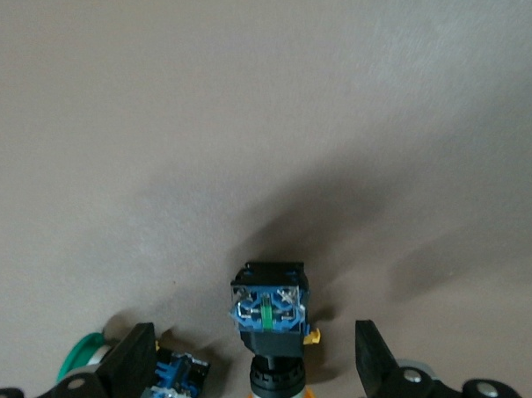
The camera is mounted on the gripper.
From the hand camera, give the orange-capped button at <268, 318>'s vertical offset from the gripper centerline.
Up: 0.7 cm

